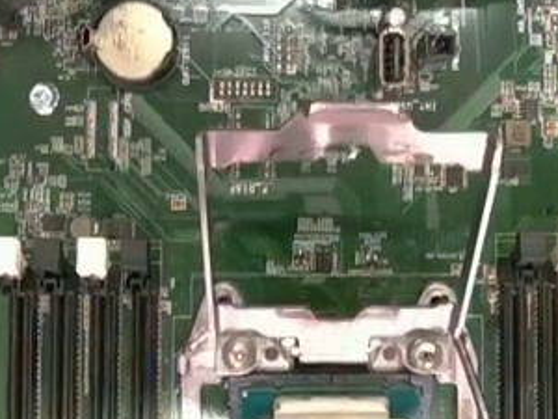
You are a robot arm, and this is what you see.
1. How far away from the viewer does the socket located at (320, 351) sit (mm)? Tell me briefly.
Estimated at 185 mm.
2. How far away from the viewer does pixel (536, 45) sit (mm)? Tell me briefly.
Estimated at 193 mm.
3. How far away from the viewer does pixel (140, 403) sit (mm)? Tell me briefly.
Estimated at 189 mm.
